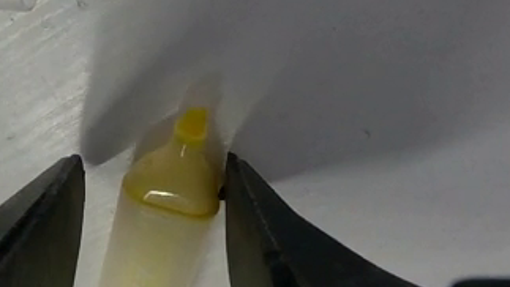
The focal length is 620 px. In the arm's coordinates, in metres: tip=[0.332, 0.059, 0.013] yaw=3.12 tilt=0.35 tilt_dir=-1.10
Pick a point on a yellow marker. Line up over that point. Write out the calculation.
Yellow marker: pixel (166, 210)
Where the gripper would land: (151, 175)
Error right in the picture ≈ 0.005 m
Error up in the picture ≈ -0.005 m
Picture right, in the arm's axes = (cos(yaw), sin(yaw)) = (cos(3.12), sin(3.12)) = (-1.000, 0.022)
Picture up, in the arm's axes = (-sin(yaw), cos(yaw)) = (-0.022, -1.000)
Move = error right × picture right + error up × picture up = 0.005 × (-1.000, 0.022) + (-0.005) × (-0.022, -1.000) = (-0.005, 0.005) m
Target = tip + move = (0.332, 0.059) + (-0.005, 0.005) = (0.327, 0.064) m
Length of the move = √((-0.005)² + 0.005²) = 0.007 m
Lined up before the move (within 0.02 m)? 0.007 < 0.02, so yes
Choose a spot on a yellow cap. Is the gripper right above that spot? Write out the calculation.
Yellow cap: pixel (190, 128)
Where the gripper would land: (151, 175)
Error right in the picture ≈ 0.009 m
Error up in the picture ≈ 0.013 m
Picture right, in the arm's axes = (cos(yaw), sin(yaw)) = (cos(3.12), sin(3.12)) = (-1.000, 0.022)
Picture up, in the arm's axes = (-sin(yaw), cos(yaw)) = (-0.022, -1.000)
Move = error right × picture right + error up × picture up = 0.009 × (-1.000, 0.022) + 0.013 × (-0.022, -1.000) = (-0.009, -0.013) m
Target = tip + move = (0.332, 0.059) + (-0.009, -0.013) = (0.323, 0.046) m
Length of the move = √((-0.009)² + (-0.013)²) = 0.016 m
Lined up (within 0.02 m)? 0.016 < 0.02, so yes
